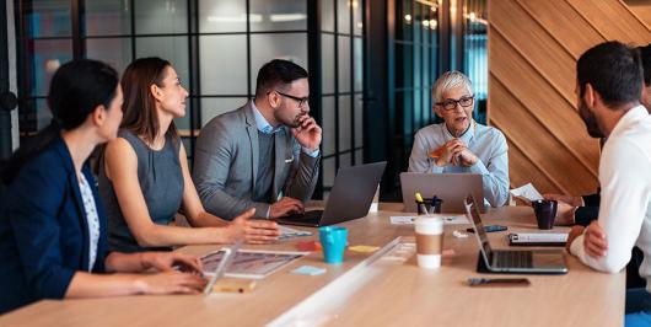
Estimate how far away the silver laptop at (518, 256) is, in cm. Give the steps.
Edge pixels: (464, 208), (568, 270)
Physical size across the view: about 33.6 cm
Size in the image = sqrt((568 - 464)^2 + (270 - 208)^2) = 121 px
Focal length: about 900 px
Distance from the camera = focal length * physical size / size in the image = 900 * 33.6 / 121 = 249.9 cm
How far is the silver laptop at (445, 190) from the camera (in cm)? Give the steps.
Edge pixels: (401, 192), (483, 193)
Physical size across the view: about 30.8 cm
Size in the image = sqrt((483 - 401)^2 + (193 - 192)^2) = 82 px
Distance from the camera = focal length * physical size / size in the image = 900 * 30.8 / 82 = 338.0 cm
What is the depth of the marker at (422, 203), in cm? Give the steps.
Edge pixels: (419, 192), (424, 214)
Physical size across the view: about 8.2 cm
Size in the image = sqrt((424 - 419)^2 + (214 - 192)^2) = 23 px
Distance from the camera = focal length * physical size / size in the image = 900 * 8.2 / 23 = 320.9 cm
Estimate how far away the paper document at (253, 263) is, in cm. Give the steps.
Edge pixels: (201, 257), (294, 261)
Physical size across the view: about 25.2 cm
Size in the image = sqrt((294 - 201)^2 + (261 - 257)^2) = 93 px
Distance from the camera = focal length * physical size / size in the image = 900 * 25.2 / 93 = 243.9 cm
